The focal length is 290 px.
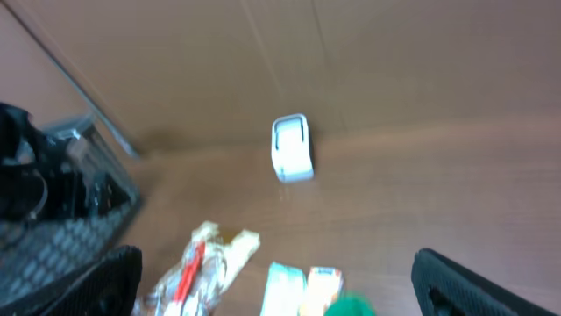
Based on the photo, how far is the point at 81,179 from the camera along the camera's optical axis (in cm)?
38.8

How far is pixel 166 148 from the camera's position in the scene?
3.380 feet

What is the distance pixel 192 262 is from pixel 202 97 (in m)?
0.456

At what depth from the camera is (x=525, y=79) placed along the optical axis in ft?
1.737

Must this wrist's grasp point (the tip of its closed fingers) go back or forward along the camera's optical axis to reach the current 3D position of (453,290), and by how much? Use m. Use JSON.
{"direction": "back", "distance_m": 0.022}

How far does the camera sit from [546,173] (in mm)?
463

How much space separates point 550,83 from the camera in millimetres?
522

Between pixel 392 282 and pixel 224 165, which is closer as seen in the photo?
pixel 392 282

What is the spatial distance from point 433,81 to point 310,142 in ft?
0.988

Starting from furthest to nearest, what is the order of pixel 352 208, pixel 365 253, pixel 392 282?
pixel 352 208 > pixel 365 253 > pixel 392 282

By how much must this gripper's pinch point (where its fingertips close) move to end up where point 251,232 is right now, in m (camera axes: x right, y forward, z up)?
(-0.056, 0.503, -0.123)

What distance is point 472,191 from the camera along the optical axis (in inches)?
19.12

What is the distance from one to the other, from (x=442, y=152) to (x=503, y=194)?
135 millimetres

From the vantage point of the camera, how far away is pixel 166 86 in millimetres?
819

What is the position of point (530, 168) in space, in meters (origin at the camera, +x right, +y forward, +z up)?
(0.428, 0.477, -0.021)

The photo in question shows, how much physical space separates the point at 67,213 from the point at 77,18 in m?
0.630

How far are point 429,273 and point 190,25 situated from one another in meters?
0.711

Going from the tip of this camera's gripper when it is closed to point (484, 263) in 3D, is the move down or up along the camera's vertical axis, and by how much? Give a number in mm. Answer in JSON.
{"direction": "down", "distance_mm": 117}

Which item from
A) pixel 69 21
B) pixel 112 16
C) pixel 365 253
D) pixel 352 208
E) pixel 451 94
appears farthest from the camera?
pixel 69 21

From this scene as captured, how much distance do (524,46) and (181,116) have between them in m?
0.840

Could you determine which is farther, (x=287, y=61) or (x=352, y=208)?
(x=287, y=61)

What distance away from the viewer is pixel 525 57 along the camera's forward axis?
19.87 inches

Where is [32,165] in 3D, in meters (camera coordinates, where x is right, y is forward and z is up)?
(-0.307, 0.353, -0.011)

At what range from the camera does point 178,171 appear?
0.881m

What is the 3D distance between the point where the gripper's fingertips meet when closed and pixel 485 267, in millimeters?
438

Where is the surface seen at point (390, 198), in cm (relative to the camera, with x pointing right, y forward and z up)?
(21.2, 53.5, -7.9)

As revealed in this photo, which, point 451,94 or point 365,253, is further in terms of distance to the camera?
point 451,94
